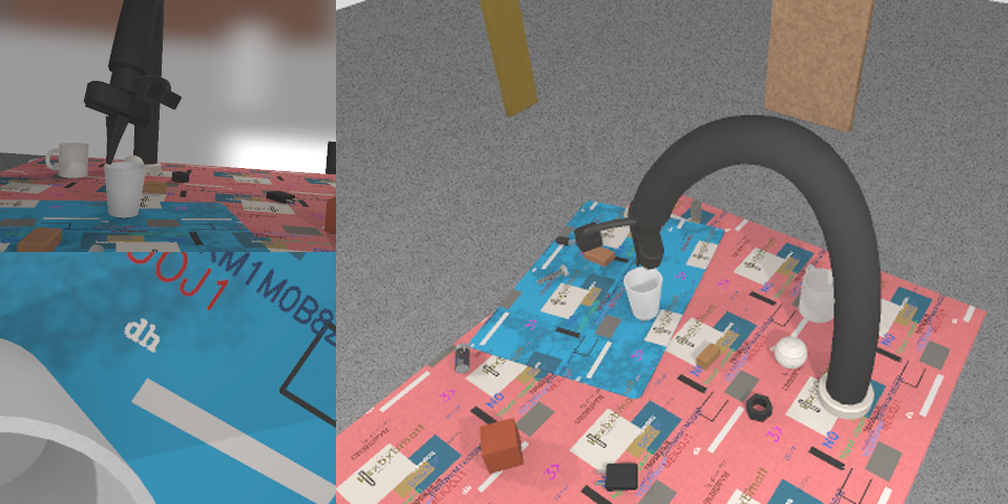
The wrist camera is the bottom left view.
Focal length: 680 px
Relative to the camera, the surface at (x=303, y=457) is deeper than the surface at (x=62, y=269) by 4.7 cm.
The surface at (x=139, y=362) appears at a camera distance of 21.1 cm.
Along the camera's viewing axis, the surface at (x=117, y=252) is 19.6 cm out.
